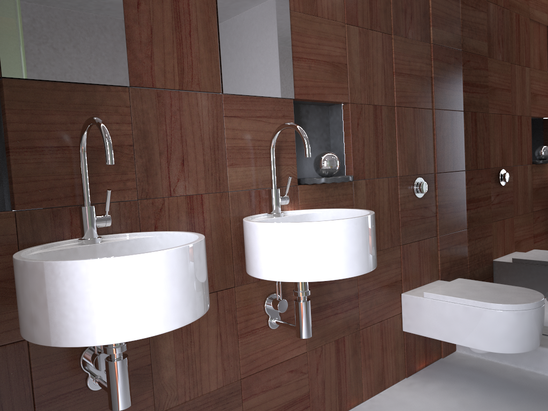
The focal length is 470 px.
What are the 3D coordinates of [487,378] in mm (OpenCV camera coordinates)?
(987, 799, 2191)

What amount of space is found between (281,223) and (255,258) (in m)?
0.15

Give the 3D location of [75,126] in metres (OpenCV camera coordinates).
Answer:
(-0.52, -0.21, 1.23)

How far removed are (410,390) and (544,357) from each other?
2.15 feet

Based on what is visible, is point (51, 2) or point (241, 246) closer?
point (51, 2)

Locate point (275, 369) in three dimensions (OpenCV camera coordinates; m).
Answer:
(0.01, 0.59, 1.71)

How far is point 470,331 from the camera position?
196 centimetres

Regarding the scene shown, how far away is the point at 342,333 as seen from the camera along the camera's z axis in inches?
76.3

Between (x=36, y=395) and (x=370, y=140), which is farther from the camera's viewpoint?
(x=370, y=140)

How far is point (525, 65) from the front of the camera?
2290 millimetres

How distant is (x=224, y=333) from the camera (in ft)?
5.10

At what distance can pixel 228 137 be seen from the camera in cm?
155

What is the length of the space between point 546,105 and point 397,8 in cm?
84

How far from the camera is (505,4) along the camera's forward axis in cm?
233

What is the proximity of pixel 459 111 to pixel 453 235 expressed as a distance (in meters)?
0.65

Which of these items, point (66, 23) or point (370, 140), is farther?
point (370, 140)

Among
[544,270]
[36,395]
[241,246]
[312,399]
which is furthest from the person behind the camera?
[544,270]

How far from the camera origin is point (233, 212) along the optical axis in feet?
5.15

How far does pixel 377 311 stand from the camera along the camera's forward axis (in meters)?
2.09

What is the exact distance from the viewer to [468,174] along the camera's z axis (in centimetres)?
255

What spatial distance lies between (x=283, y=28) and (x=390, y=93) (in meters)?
0.66

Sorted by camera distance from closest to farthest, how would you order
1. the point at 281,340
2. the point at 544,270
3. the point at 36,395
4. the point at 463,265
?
the point at 36,395 → the point at 281,340 → the point at 544,270 → the point at 463,265

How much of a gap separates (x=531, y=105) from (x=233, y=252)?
1675mm
